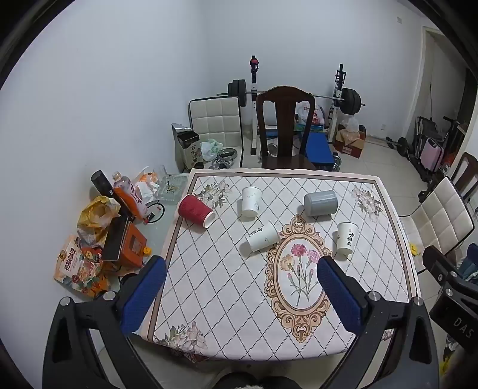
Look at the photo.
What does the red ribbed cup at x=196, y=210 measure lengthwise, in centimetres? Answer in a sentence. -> Measured end to end, the red ribbed cup at x=196, y=210 is approximately 11.3 centimetres.
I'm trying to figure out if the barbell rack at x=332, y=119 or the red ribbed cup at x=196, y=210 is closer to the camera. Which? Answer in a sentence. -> Of the red ribbed cup at x=196, y=210 and the barbell rack at x=332, y=119, the one nearer the lens is the red ribbed cup.
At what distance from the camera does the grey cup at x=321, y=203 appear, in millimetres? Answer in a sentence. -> Looking through the camera, the grey cup at x=321, y=203 is about 496 millimetres away.
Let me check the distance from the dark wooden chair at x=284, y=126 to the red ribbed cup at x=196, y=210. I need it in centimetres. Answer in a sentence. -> The distance from the dark wooden chair at x=284, y=126 to the red ribbed cup at x=196, y=210 is 86.9 centimetres.
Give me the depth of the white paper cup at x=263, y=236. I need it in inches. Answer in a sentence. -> The depth of the white paper cup at x=263, y=236 is 18.0 inches.
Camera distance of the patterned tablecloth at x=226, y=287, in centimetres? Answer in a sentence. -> From where the picture was taken, the patterned tablecloth at x=226, y=287 is about 42.3 centimetres away.
